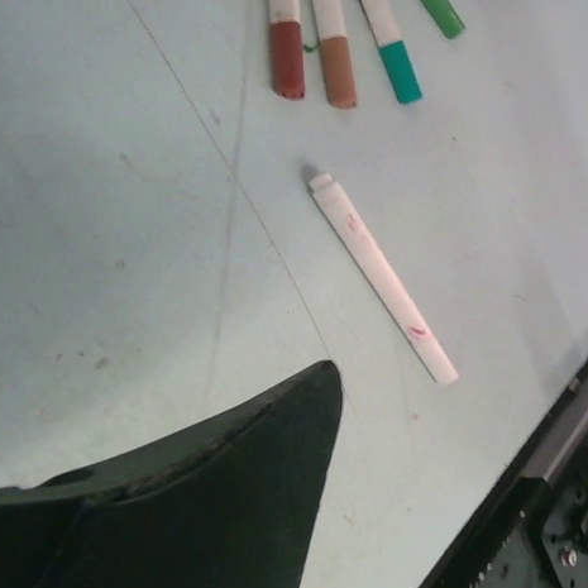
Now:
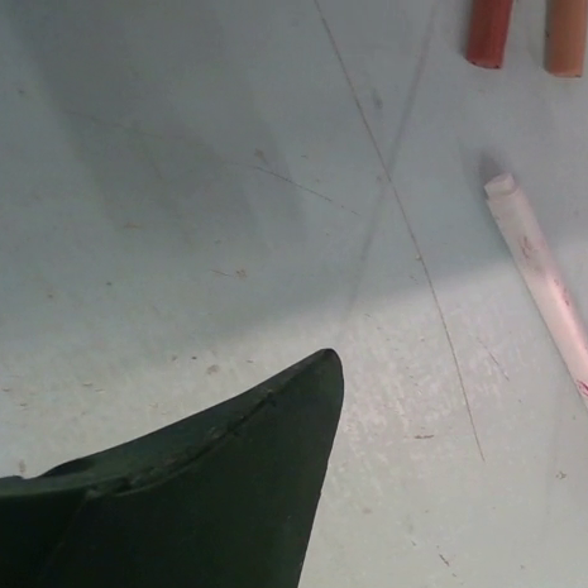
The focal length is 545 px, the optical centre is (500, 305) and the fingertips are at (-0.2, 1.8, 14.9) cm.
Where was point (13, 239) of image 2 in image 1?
out of view
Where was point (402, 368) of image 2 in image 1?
[278, 339]
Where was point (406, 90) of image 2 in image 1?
[237, 112]
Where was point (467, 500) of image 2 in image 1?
[352, 453]
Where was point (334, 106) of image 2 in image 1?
[183, 122]
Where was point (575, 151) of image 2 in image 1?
[361, 158]
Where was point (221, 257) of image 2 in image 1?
[99, 250]
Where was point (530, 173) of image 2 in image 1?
[336, 174]
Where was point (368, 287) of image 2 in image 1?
[236, 270]
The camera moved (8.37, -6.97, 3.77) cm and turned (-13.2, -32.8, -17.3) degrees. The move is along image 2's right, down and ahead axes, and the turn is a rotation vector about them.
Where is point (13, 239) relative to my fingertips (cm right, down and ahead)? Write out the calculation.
Match in image 1: out of view, so can't triangulate
Depth by eye ≈ 14.8 cm
Right of the camera ≈ -13.4 cm
Down from the camera ≈ -1.8 cm
Offset = (right, down, depth) − fingertips = (-13.4, -1.8, 14.8) − (-0.2, 1.8, 14.9) = (-13.2, -3.6, -0.1) cm
Between the fingers? no
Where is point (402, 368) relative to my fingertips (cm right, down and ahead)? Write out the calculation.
Match in image 1: (278, 339)
Lens distortion: small
Without the rotation = (278, 339) rotated by (13.2, 32.8, 17.3) degrees = (617, 194)
Shift in x = 617 − 402 = 215 px
Pixels from centre = 617 − 500 = 117 px
Depth = (focal length × move right − pixels from centre × move ahead) ÷ shift = (545 × 8.37 − 117 × 3.77) ÷ 215 = (4561.65 − 441.09) ÷ 215 = 4120.56 ÷ 215 = 19.2 cm
Right of the camera = (x − centre x) × depth ÷ focal length = (402 − 500) × 19.2 ÷ 545 = -3.5 cm
Down from the camera = (y − centre y) × depth ÷ focal length = (368 − 305) × 19.2 ÷ 545 = 2.2 cm
Offset = (right, down, depth) − fingertips = (-3.5, 2.2, 19.2) − (-0.2, 1.8, 14.9) = (-3.3, 0.4, 4.3) cm
Between the fingers? no
